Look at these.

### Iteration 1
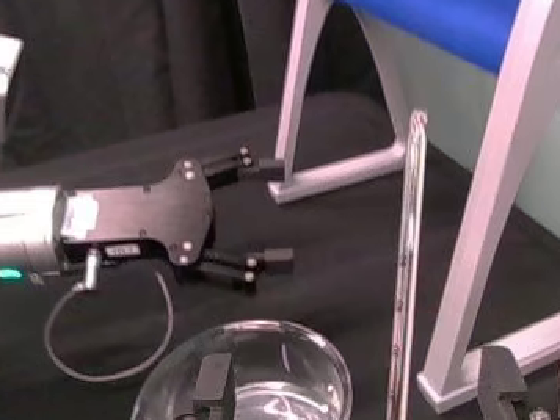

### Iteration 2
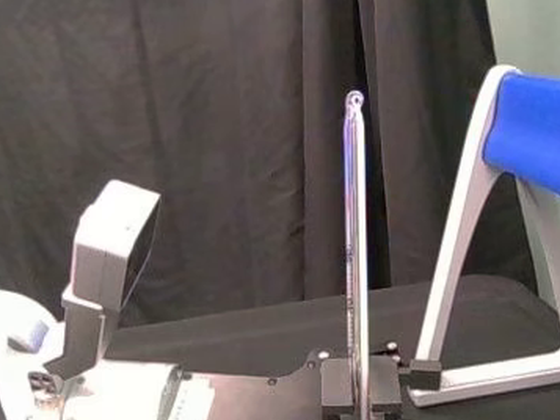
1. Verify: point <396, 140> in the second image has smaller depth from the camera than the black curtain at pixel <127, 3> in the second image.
yes
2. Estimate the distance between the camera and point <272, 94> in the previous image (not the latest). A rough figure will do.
about 1028 mm
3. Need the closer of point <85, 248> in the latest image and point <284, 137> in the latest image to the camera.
point <85, 248> in the latest image
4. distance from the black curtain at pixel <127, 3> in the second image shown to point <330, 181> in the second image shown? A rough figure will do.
about 543 mm
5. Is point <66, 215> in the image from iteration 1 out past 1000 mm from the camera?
no
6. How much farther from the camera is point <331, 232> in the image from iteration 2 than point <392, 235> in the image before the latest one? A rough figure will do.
524 mm
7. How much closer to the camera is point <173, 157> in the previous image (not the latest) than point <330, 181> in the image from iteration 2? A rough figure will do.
314 mm
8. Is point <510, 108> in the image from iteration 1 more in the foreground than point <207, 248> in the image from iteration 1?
yes
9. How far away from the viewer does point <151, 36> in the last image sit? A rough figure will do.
about 1207 mm
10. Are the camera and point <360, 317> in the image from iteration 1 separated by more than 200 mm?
yes
